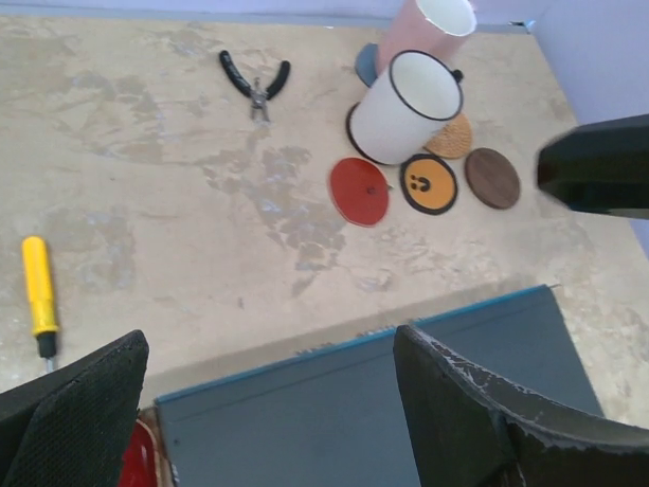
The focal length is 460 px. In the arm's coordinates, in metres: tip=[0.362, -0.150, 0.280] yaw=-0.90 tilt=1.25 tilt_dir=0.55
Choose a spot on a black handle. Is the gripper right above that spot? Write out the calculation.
Black handle: at (242, 85)
Going straight down, the gripper lands at: (183, 399)
Offset right in the image ≈ 0.034 m
Offset up in the image ≈ 0.336 m
Image right, in the arm's axes = (cos(yaw), sin(yaw)) = (cos(-0.90), sin(-0.90)) = (0.622, -0.783)
Image up, in the arm's axes = (-sin(yaw), cos(yaw)) = (0.783, 0.622)
Move = offset right × image right + offset up × image up = 0.034 × (0.622, -0.783) + 0.336 × (0.783, 0.622) = (0.284, 0.182) m
New position = tip + move = (0.362, -0.150) + (0.284, 0.182) = (0.646, 0.032) m
Distance to move = √(0.284² + 0.182²) = 0.337 m
Lined up (within 0.02 m)? 0.337 ≥ 0.02, so no
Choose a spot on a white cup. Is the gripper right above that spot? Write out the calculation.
White cup: at (411, 103)
Going straight down, the gripper lands at: (183, 399)
Offset right in the image ≈ 0.201 m
Offset up in the image ≈ 0.304 m
Image right, in the arm's axes = (cos(yaw), sin(yaw)) = (cos(-0.90), sin(-0.90)) = (0.622, -0.783)
Image up, in the arm's axes = (-sin(yaw), cos(yaw)) = (0.783, 0.622)
Move = offset right × image right + offset up × image up = 0.201 × (0.622, -0.783) + 0.304 × (0.783, 0.622) = (0.363, 0.032) m
New position = tip + move = (0.362, -0.150) + (0.363, 0.032) = (0.725, -0.118) m
Distance to move = √(0.363² + 0.032²) = 0.364 m
Lined up (within 0.02 m)? 0.364 ≥ 0.02, so no
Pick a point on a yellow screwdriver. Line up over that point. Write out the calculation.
Yellow screwdriver: at (39, 293)
Going straight down, the gripper lands at: (183, 399)
Offset right in the image ≈ -0.116 m
Offset up in the image ≈ 0.077 m
Image right, in the arm's axes = (cos(yaw), sin(yaw)) = (cos(-0.90), sin(-0.90)) = (0.622, -0.783)
Image up, in the arm's axes = (-sin(yaw), cos(yaw)) = (0.783, 0.622)
Move = offset right × image right + offset up × image up = -0.116 × (0.622, -0.783) + 0.077 × (0.783, 0.622) = (-0.012, 0.139) m
New position = tip + move = (0.362, -0.150) + (-0.012, 0.139) = (0.350, -0.011) m
Distance to move = √((-0.012)² + 0.139²) = 0.140 m
Already lined up (within 0.02 m)? 0.140 ≥ 0.02, so no
